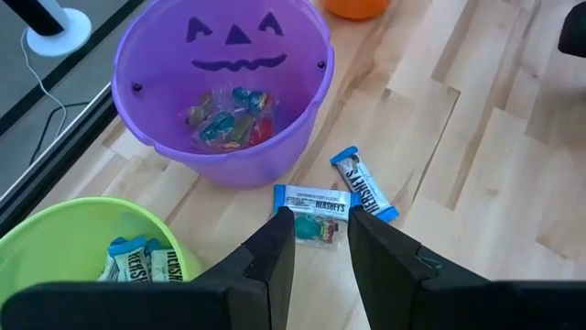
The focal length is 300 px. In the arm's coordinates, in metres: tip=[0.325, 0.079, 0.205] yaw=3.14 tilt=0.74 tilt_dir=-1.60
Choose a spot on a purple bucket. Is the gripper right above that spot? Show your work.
Purple bucket: at (198, 45)
Where the gripper would land: (302, 265)
Gap right in the picture ≈ -0.109 m
Gap up in the picture ≈ 0.212 m
Picture right, in the arm's axes = (cos(yaw), sin(yaw)) = (cos(3.14), sin(3.14)) = (-1.000, 0.002)
Picture up, in the arm's axes = (-sin(yaw), cos(yaw)) = (-0.002, -1.000)
Move = gap right · picture right + gap up · picture up = -0.109 · (-1.000, 0.002) + 0.212 · (-0.002, -1.000) = (0.109, -0.212) m
Goal = tip + move = (0.325, 0.079) + (0.109, -0.212) = (0.434, -0.133) m
Length of the move = √(0.109² + (-0.212)²) = 0.238 m
Lined up (within 0.02 m)? 0.238 ≥ 0.02, so no
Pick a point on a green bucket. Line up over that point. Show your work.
Green bucket: at (53, 247)
Where the gripper would land: (302, 265)
Gap right in the picture ≈ -0.199 m
Gap up in the picture ≈ 0.007 m
Picture right, in the arm's axes = (cos(yaw), sin(yaw)) = (cos(3.14), sin(3.14)) = (-1.000, 0.002)
Picture up, in the arm's axes = (-sin(yaw), cos(yaw)) = (-0.002, -1.000)
Move = gap right · picture right + gap up · picture up = -0.199 · (-1.000, 0.002) + 0.007 · (-0.002, -1.000) = (0.199, -0.007) m
Goal = tip + move = (0.325, 0.079) + (0.199, -0.007) = (0.524, 0.072) m
Length of the move = √(0.199² + (-0.007)²) = 0.199 m
Lined up before the move (within 0.02 m)? 0.199 ≥ 0.02, so no
